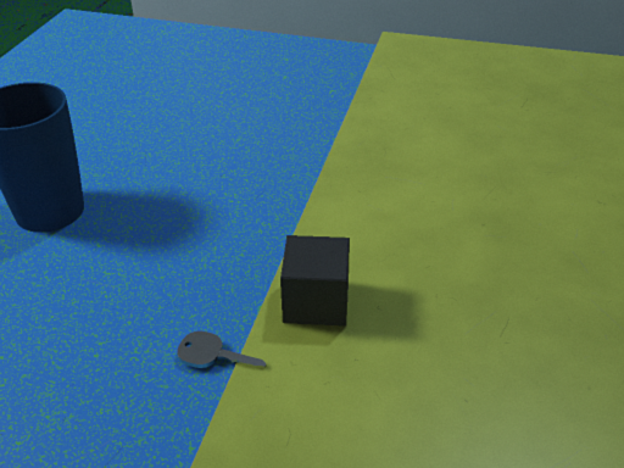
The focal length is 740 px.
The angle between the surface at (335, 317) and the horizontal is 90°.
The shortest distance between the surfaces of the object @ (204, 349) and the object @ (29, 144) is 5.6 inches.
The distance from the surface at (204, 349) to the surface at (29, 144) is 6.6 inches.
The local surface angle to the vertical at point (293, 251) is 90°.
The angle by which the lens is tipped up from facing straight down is 50°.
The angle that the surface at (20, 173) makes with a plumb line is 4°.
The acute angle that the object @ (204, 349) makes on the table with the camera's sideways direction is 19°.
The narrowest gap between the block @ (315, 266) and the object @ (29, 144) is 6.2 inches.
